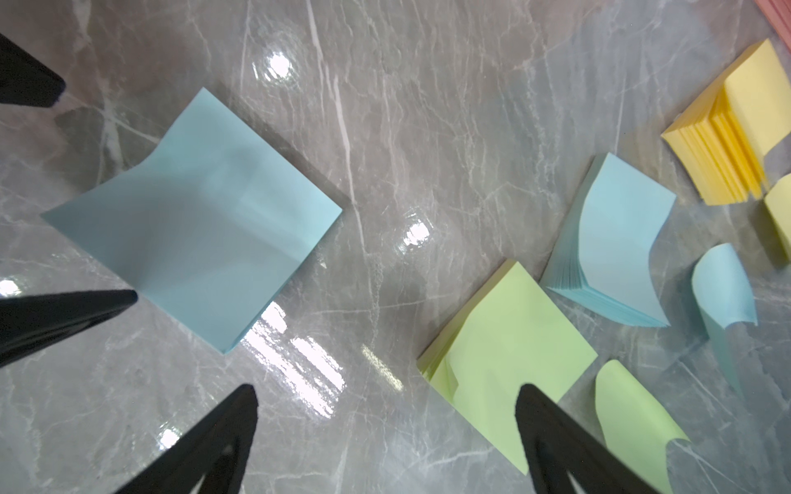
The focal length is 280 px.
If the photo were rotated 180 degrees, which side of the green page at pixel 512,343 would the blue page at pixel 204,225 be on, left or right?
right
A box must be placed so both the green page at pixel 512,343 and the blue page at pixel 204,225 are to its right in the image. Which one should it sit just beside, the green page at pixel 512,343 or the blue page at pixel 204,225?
the blue page
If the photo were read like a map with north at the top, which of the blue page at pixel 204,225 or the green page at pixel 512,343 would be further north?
the blue page
